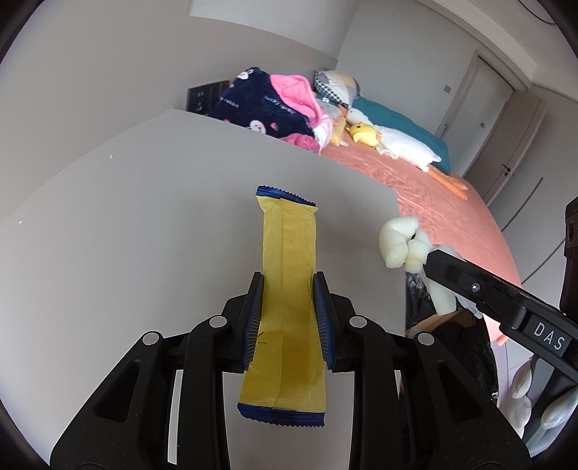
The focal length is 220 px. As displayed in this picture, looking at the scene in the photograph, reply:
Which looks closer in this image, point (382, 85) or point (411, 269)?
point (411, 269)

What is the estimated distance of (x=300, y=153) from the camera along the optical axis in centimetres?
36.3

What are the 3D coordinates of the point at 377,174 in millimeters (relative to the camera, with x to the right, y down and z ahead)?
(455, -293, 1078)

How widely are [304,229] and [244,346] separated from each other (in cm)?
8.2

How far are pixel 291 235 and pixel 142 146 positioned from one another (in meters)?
0.299

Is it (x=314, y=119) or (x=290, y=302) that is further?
(x=314, y=119)

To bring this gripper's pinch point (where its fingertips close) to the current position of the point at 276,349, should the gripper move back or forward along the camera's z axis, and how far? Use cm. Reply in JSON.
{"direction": "back", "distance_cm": 3.4}

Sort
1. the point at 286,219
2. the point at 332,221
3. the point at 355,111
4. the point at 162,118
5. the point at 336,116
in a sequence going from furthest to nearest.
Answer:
the point at 355,111 > the point at 336,116 > the point at 162,118 > the point at 332,221 > the point at 286,219

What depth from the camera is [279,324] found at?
0.103 m

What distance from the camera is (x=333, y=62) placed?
1868 mm

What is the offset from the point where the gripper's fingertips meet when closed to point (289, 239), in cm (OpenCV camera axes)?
(0.0, -2.9, 0.0)

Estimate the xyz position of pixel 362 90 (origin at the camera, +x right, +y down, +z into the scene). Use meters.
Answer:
(0.899, -1.736, 2.278)

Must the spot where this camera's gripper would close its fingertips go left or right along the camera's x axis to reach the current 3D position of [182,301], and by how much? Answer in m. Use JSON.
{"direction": "left", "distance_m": 0.085}

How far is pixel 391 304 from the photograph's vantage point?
0.678 feet

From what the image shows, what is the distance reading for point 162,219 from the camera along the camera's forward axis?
0.656 ft

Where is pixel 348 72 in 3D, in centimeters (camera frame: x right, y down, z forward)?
(71.0, -193.7, 216.9)

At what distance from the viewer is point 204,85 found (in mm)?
437

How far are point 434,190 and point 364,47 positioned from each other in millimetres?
2033

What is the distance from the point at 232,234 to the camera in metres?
0.213

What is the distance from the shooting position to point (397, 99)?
2.222 m

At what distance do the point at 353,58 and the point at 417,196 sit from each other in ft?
6.937

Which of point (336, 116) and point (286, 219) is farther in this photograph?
point (336, 116)

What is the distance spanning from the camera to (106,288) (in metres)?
0.135

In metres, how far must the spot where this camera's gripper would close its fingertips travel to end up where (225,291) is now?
0.069

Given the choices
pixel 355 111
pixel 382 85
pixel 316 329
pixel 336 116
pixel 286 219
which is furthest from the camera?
pixel 382 85

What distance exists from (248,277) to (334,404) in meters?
0.129

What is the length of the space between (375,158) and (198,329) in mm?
1349
